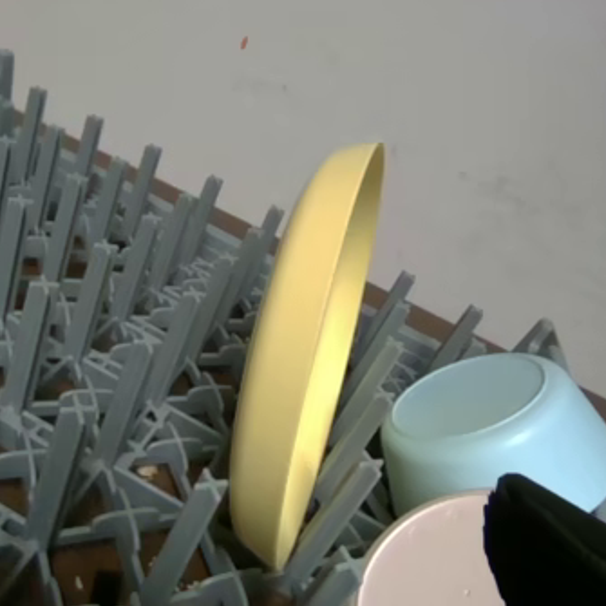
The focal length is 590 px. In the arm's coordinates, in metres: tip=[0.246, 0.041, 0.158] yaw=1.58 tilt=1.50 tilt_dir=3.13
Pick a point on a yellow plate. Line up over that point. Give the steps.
Yellow plate: at (310, 312)
Going straight down, the gripper lands: below the picture
Offset right in the picture ≈ 0.028 m
Offset up in the picture ≈ 0.086 m
Picture right, in the arm's axes = (cos(yaw), sin(yaw)) = (cos(1.58), sin(1.58)) = (-0.009, 1.000)
Picture up, in the arm's axes = (-sin(yaw), cos(yaw)) = (-1.000, -0.009)
Move = offset right × picture right + offset up × picture up = 0.028 × (-0.009, 1.000) + 0.086 × (-1.000, -0.009) = (-0.086, 0.027) m
New position = tip + move = (0.246, 0.041) + (-0.086, 0.027) = (0.160, 0.068) m
Distance to move = √((-0.086)² + 0.027²) = 0.090 m
Lined up before moving (within 0.02 m)? 0.090 ≥ 0.02, so no
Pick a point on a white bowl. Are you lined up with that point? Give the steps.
White bowl: at (494, 418)
Going straight down, the gripper lands: below the picture
Offset right in the picture ≈ 0.153 m
Offset up in the picture ≈ 0.143 m
Picture right, in the arm's axes = (cos(yaw), sin(yaw)) = (cos(1.58), sin(1.58)) = (-0.009, 1.000)
Picture up, in the arm's axes = (-sin(yaw), cos(yaw)) = (-1.000, -0.009)
Move = offset right × picture right + offset up × picture up = 0.153 × (-0.009, 1.000) + 0.143 × (-1.000, -0.009) = (-0.144, 0.152) m
New position = tip + move = (0.246, 0.041) + (-0.144, 0.152) = (0.102, 0.193) m
Distance to move = √((-0.144)² + 0.152²) = 0.209 m
Lined up (within 0.02 m)? 0.209 ≥ 0.02, so no
